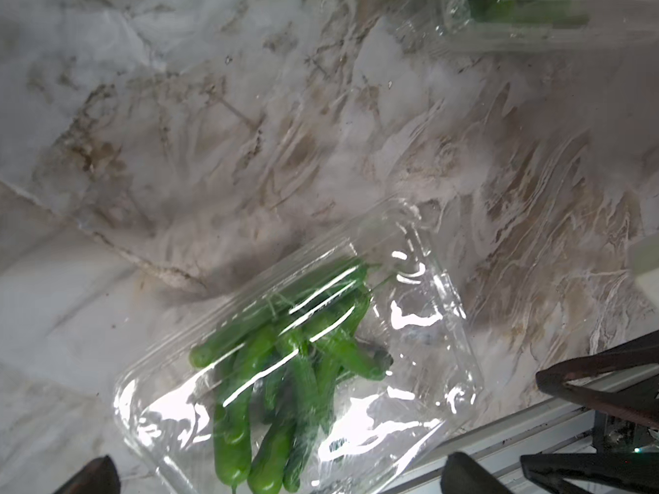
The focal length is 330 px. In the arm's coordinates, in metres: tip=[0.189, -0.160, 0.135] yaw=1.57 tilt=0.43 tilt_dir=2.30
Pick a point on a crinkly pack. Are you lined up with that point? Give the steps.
Crinkly pack: at (418, 386)
Spot straight below the gripper: (221, 332)
Error right in the picture ≈ 0.158 m
Error up in the picture ≈ -0.062 m
Picture right, in the arm's axes = (cos(yaw), sin(yaw)) = (cos(1.57), sin(1.57)) = (0.001, 1.000)
Picture up, in the arm's axes = (-sin(yaw), cos(yaw)) = (-1.000, 0.001)
Move = error right * picture right + error up * picture up = 0.158 * (0.001, 1.000) + (-0.062) * (-1.000, 0.001) = (0.062, 0.158) m
Goal = tip + move = (0.189, -0.160) + (0.062, 0.158) = (0.251, -0.002) m
Distance to move = sqrt(0.062^2 + 0.158^2) = 0.170 m
Lined up (within 0.02 m)? 0.170 >= 0.02, so no
